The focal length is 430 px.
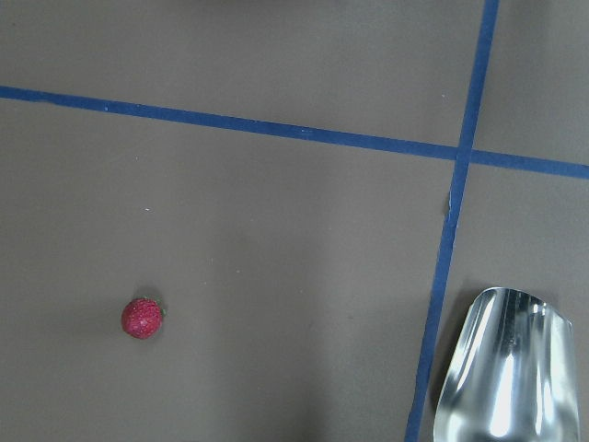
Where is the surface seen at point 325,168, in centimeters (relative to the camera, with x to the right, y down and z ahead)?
(2.3, -4.0, 33.2)

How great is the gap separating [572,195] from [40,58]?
43.4cm

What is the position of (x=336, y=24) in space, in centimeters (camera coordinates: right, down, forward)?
(3.1, -14.8, 32.3)

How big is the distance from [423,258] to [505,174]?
0.283 ft

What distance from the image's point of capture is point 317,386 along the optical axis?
0.344m

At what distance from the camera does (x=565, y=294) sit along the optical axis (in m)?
0.317

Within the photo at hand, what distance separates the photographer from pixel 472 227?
32.2 cm

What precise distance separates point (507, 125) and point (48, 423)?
0.454 m

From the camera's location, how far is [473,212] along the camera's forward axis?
0.321 m

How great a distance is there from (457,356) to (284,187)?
0.599 ft

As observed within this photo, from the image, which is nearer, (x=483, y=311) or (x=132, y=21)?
(x=483, y=311)

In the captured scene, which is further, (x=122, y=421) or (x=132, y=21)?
(x=122, y=421)

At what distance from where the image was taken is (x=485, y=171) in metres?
0.318

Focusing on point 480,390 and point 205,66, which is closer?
point 480,390

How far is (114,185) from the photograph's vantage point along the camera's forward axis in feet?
1.157

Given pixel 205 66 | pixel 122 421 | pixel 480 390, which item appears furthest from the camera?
pixel 122 421

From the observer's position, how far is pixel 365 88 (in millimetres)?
324

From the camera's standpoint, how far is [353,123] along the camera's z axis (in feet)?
1.072

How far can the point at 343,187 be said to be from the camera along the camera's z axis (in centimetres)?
33.1

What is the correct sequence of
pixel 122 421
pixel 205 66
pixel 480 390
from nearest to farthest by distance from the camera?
pixel 480 390 → pixel 205 66 → pixel 122 421

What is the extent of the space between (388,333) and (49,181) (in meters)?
0.307

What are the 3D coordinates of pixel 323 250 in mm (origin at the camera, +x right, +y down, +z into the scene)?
(22, 24, 336)

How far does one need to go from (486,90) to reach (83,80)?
0.318 meters
